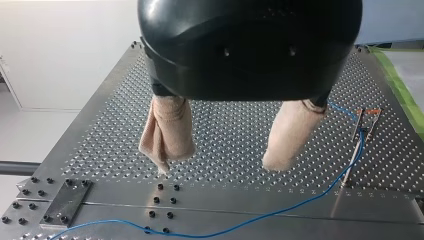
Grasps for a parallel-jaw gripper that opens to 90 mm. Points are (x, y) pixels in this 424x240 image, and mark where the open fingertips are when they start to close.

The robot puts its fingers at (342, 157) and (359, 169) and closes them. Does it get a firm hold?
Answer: No

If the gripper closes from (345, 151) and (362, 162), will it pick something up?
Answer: Yes

